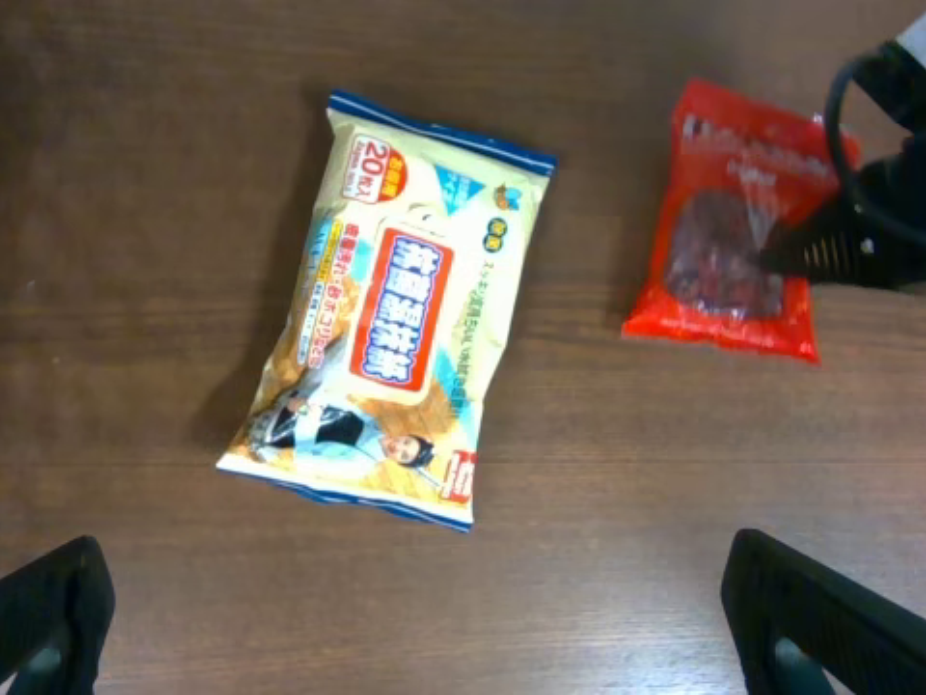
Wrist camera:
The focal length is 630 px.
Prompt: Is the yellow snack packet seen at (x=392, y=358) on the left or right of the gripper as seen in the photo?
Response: Left!

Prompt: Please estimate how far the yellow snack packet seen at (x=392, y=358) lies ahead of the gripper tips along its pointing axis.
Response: Approximately 0.23 meters.

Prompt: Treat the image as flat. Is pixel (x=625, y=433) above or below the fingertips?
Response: Above.

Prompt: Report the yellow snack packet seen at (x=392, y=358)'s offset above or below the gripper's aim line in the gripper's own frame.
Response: Down by 0.08 meters.

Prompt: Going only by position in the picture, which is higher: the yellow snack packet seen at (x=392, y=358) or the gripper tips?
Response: The yellow snack packet seen at (x=392, y=358).

